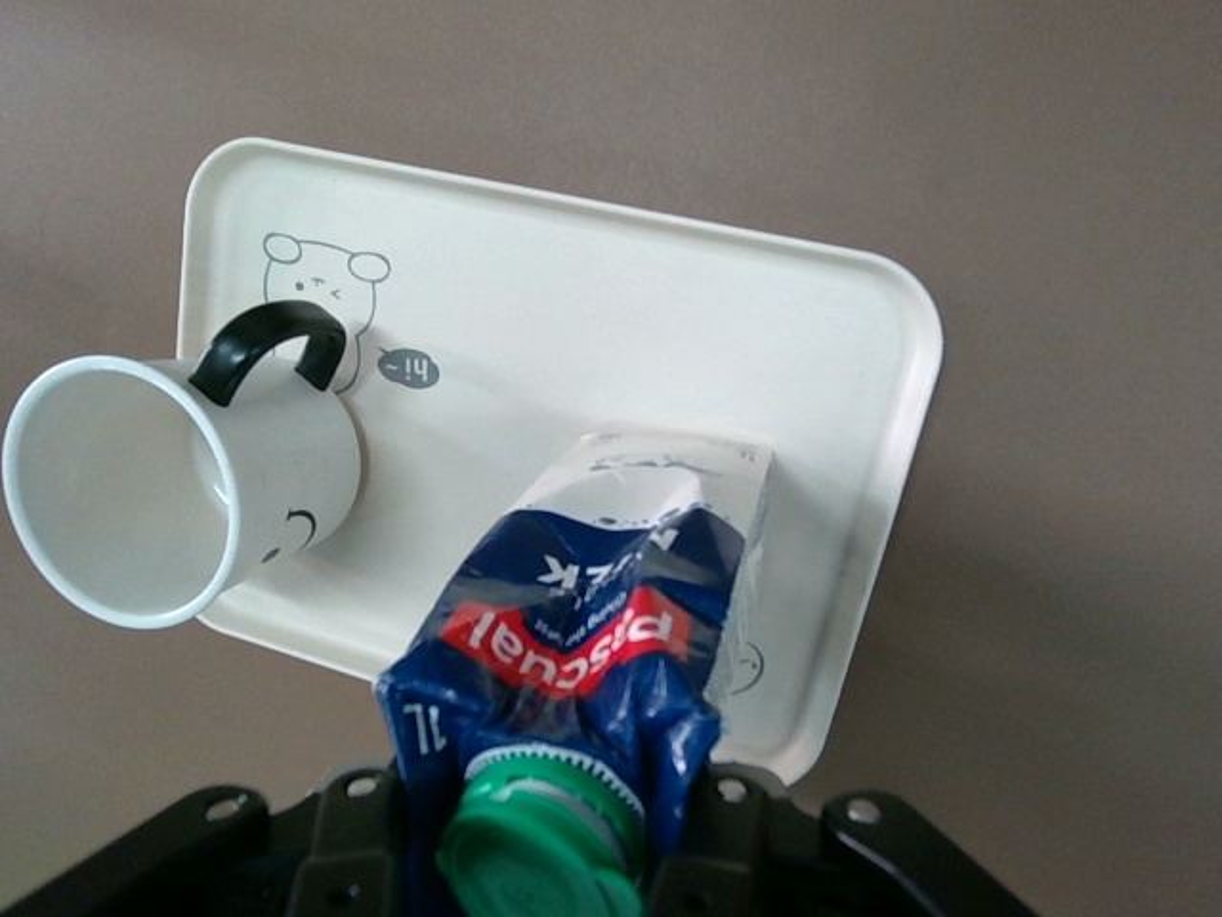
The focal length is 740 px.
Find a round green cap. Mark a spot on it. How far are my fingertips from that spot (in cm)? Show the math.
Where the fingertips would meet: at (567, 730), depth: about 16.4 cm
Round green cap: at (541, 841), depth: about 10.2 cm
Forward = object depth - fingertip depth = 10.2 - 16.4 = -6.2 cm
Right of the fingertips: about 0.0 cm
Down from the fingertips: about -0.7 cm
Total distance = sqrt(forward^2 + right^2 + down^2) = sqrt((-6.2)^2 + 0.0^2 + (-0.7)^2) = 6.2 cm
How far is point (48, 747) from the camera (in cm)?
39.9
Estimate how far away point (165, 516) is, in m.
0.307
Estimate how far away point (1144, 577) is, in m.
0.269
